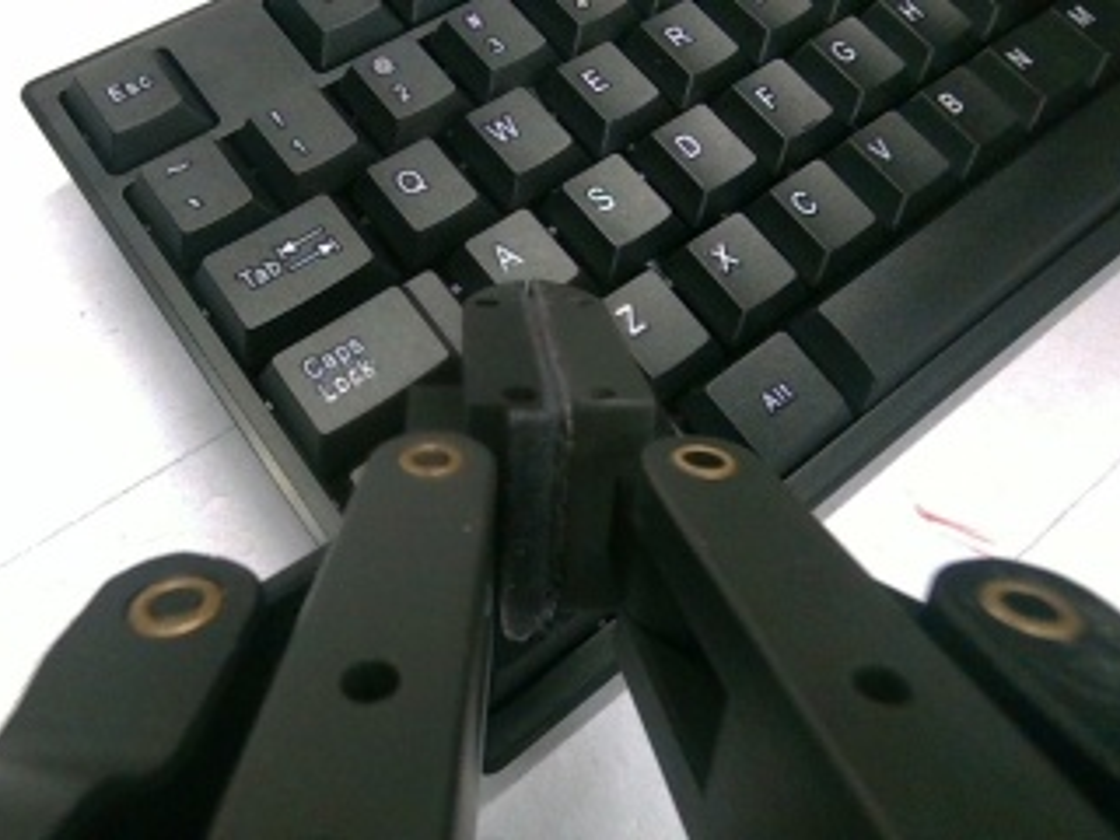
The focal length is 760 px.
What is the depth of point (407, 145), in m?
0.123
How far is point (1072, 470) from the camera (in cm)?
12.9
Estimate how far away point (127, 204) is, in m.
0.116
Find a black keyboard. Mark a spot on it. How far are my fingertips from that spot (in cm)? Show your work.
Where the fingertips would meet: at (506, 386), depth ≈ 10.8 cm
Black keyboard: at (831, 180), depth ≈ 12.3 cm
Ahead = object depth - fingertip depth = 12.3 - 10.8 = 1.5 cm
Right of the fingertips ≈ 5.4 cm
Down from the fingertips ≈ -3.4 cm
Total distance = √(ahead² + right² + down²) = √(1.5² + 5.4² + (-3.4)²) = 6.6 cm
